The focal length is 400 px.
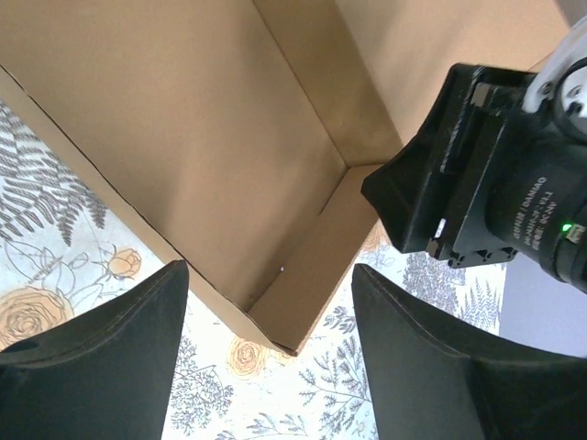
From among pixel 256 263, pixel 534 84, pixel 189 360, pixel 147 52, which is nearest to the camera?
pixel 534 84

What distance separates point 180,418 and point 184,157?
0.170 meters

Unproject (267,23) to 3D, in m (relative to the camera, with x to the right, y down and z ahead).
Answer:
(-0.020, -0.146, 0.291)

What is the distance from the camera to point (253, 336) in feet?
0.847

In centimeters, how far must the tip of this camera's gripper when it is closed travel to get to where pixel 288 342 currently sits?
10.7

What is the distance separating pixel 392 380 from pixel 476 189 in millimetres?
114

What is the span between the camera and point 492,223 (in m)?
0.192

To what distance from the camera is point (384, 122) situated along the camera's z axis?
12.28 inches

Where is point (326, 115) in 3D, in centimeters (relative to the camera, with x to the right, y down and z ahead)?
(2.7, -8.8, 33.1)

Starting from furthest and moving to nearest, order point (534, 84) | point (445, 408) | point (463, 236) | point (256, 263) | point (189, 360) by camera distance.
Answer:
point (256, 263) → point (189, 360) → point (463, 236) → point (534, 84) → point (445, 408)

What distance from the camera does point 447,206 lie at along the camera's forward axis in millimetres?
211

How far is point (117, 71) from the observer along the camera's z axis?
221mm

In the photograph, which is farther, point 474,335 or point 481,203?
point 481,203

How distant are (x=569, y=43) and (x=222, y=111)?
193 mm

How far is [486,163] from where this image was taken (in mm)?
179

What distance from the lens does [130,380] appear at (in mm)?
91

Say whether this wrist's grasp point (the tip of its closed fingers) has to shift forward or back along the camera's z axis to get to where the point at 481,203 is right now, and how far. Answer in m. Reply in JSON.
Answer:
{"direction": "forward", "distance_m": 0.041}

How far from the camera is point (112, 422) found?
8.1cm

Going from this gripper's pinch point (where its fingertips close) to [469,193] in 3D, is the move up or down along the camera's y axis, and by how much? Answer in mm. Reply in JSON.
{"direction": "up", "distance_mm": 33}

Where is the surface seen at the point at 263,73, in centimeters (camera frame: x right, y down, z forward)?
(-2.2, -10.9, 29.4)

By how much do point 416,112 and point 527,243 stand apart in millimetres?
175

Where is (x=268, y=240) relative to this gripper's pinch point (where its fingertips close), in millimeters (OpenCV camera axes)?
(-11, -5, 149)

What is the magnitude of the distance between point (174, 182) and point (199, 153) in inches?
1.06

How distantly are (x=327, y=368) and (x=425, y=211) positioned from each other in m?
0.201

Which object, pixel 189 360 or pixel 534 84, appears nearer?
pixel 534 84

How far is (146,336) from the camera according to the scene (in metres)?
0.102

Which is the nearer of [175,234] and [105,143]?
[105,143]
